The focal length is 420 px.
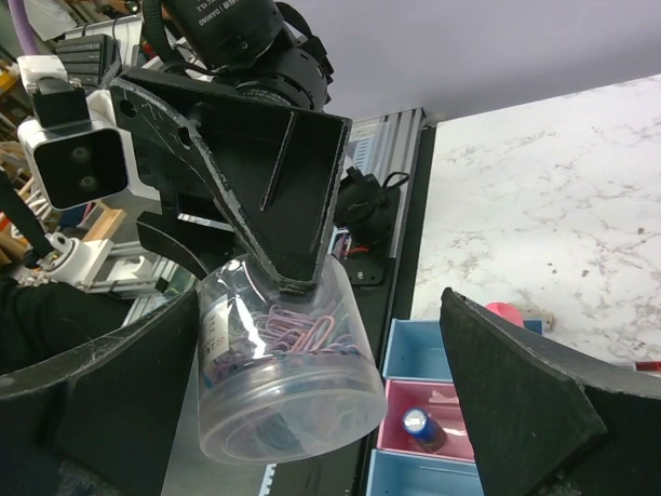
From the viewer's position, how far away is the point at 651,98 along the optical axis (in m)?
0.620

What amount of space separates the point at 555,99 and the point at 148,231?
28.25 inches

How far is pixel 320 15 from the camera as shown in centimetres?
74.2

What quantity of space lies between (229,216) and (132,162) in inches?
4.25

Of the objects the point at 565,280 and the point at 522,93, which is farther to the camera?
the point at 522,93

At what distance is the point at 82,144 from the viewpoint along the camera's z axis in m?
0.206

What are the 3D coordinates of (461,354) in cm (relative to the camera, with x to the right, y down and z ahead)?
(4.0, 3.2, 12.8)

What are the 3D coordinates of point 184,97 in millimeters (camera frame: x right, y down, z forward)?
(-60, -62, 172)

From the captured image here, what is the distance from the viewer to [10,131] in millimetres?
4070

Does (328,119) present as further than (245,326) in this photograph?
Yes

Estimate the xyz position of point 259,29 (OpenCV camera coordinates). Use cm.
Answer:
(-4.0, -12.4, 23.8)

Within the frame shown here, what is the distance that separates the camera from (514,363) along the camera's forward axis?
0.305 ft

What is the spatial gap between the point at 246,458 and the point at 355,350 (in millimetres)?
50

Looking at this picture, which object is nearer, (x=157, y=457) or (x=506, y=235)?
(x=157, y=457)

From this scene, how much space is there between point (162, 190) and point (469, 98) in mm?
743

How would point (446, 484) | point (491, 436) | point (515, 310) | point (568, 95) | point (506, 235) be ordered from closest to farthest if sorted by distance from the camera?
point (491, 436) < point (515, 310) < point (446, 484) < point (506, 235) < point (568, 95)

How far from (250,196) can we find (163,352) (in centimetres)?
6.3

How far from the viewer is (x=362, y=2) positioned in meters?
0.708

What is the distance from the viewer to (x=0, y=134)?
404.1cm

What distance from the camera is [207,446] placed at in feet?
0.398

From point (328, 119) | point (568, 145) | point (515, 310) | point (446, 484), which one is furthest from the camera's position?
point (568, 145)

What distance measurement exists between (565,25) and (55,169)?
754 millimetres

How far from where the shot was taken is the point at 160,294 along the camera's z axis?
2.914 ft
